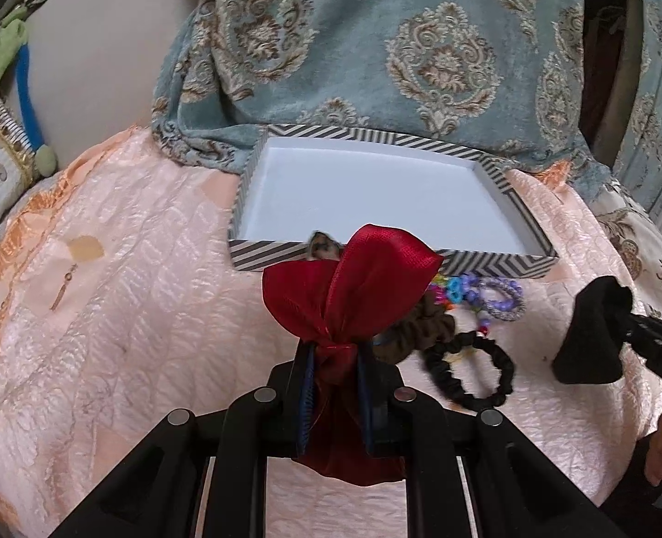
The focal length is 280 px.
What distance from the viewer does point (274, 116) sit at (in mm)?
372

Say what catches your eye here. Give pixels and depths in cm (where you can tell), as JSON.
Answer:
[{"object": "small gold earring", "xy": [62, 290]}, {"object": "striped box", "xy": [262, 255], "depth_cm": 21.2}, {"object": "blue patterned drape", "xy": [405, 50], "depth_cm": 33.8}, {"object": "black braided hair tie", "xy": [469, 368]}, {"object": "purple bead bracelet", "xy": [501, 296]}, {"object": "brown scrunchie", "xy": [428, 331], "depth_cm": 16.7}]

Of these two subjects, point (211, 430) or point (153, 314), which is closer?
point (211, 430)

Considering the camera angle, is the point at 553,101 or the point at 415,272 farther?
the point at 553,101

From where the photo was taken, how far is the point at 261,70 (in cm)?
34.8

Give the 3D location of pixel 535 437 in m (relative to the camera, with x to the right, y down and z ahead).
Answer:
(0.148, 0.124, 0.139)

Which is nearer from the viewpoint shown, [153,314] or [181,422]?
[181,422]

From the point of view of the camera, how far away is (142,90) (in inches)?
14.17

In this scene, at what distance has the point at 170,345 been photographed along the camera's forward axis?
0.167 metres

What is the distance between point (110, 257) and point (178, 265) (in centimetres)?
9.7

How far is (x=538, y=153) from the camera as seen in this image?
43.9cm

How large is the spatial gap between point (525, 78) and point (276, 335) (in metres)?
0.577

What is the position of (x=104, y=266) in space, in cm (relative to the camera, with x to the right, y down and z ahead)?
(-22.3, -0.2, 21.3)

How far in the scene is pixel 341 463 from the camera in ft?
0.282

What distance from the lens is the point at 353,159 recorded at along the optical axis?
1.186ft

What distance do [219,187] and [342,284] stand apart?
25.5 centimetres

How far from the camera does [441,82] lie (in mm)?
368

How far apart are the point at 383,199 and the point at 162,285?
242 millimetres
